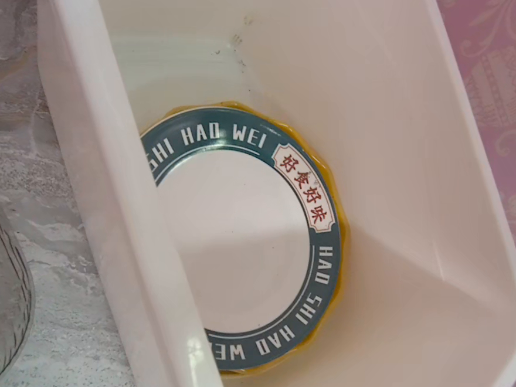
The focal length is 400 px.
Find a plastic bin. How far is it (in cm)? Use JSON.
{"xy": [261, 1], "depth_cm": 33.3}
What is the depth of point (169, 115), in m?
0.284
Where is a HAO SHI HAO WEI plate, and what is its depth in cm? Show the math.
Location: (245, 186)
Opposite edges: (216, 106), (299, 345)
Size in the image = sqrt((299 - 216)^2 + (345 - 106)^2) = 253 px
Actual size: about 18.1 cm
Depth = focal length * actual size / size in the image = 400 * 18.1 / 253 = 28.6 cm
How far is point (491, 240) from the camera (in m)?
0.255
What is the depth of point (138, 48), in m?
0.332
